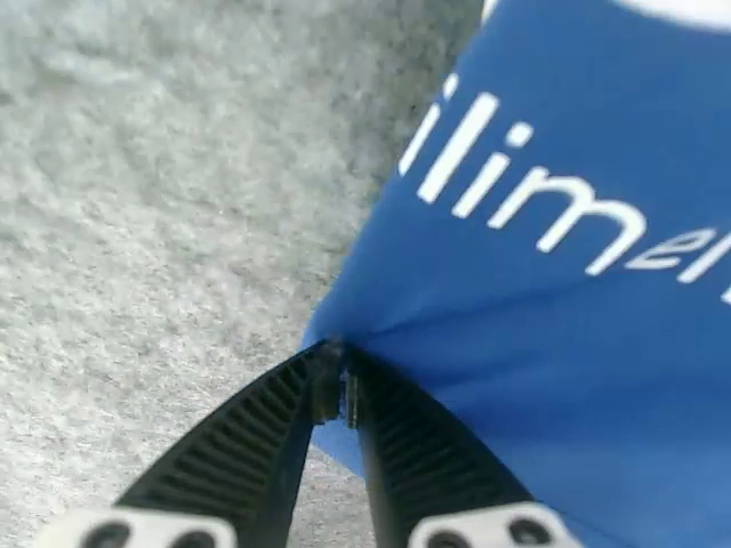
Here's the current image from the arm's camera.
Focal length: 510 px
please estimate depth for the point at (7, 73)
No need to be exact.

110 mm.

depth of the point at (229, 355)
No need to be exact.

163 mm.

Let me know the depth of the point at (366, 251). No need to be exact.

125 mm.

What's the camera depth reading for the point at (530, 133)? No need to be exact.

102 mm.

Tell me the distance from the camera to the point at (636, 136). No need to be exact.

100 mm.

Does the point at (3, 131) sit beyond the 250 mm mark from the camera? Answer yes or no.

No.

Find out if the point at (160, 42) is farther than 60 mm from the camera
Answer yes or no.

Yes.

